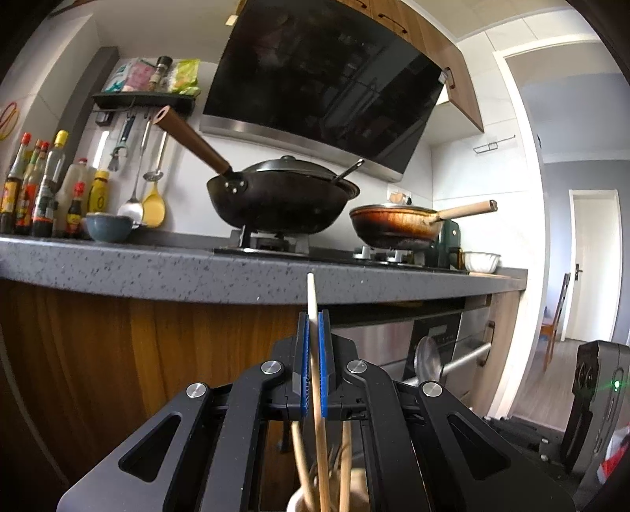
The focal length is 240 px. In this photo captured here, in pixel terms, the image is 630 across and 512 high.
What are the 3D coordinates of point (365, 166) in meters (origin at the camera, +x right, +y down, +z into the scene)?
(0.216, -0.404, 0.981)

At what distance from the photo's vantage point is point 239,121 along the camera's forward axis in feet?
2.29

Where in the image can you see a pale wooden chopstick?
(315, 355)

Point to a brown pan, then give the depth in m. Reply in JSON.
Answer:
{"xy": [398, 225], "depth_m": 0.650}

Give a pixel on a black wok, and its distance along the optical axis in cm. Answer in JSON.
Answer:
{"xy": [280, 201], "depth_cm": 45.8}

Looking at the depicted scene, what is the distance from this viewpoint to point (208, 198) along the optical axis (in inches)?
29.13

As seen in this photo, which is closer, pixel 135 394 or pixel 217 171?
pixel 135 394

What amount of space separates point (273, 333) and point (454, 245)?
3.485ft

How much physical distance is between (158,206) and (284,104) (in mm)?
536

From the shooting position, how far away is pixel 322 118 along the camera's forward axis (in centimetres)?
77.9

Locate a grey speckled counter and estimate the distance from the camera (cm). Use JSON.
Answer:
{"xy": [197, 272], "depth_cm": 20.8}

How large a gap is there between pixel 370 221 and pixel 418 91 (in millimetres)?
676

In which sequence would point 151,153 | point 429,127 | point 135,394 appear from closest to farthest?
1. point 135,394
2. point 151,153
3. point 429,127

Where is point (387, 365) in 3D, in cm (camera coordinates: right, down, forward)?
(12.3, 17.9, 37.4)

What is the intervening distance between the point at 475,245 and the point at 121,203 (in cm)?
150.4

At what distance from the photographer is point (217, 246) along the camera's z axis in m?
0.75

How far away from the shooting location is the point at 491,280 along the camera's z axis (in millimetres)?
511

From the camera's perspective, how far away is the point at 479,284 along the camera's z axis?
0.47 m

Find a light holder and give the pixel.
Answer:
[295,504]

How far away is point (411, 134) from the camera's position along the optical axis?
3.019 feet

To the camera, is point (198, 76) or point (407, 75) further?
point (407, 75)

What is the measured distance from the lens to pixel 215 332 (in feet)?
0.80
